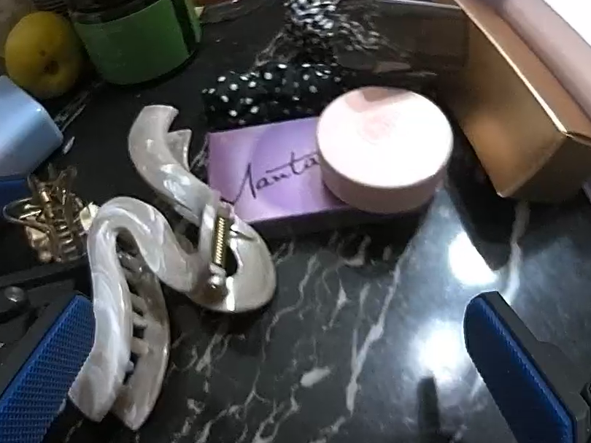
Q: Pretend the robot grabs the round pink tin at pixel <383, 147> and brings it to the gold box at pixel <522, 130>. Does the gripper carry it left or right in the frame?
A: Right
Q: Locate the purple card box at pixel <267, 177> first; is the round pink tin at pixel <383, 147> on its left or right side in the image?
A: Right
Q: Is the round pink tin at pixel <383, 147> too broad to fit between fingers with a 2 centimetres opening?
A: Yes
